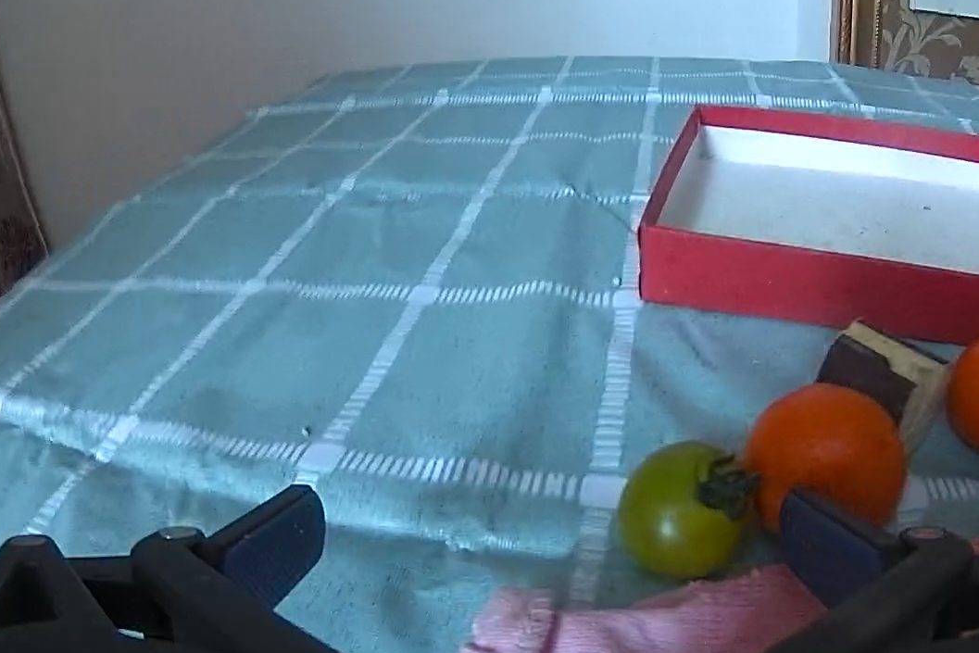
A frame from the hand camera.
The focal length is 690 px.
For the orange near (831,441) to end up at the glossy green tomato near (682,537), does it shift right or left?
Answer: left
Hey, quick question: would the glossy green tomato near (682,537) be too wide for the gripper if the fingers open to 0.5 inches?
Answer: yes
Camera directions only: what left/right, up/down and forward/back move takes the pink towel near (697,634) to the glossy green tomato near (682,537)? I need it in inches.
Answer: left by 0.1 inches / up by 0.7 inches / forward by 0.6 inches
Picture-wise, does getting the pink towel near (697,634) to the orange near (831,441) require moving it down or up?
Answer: up
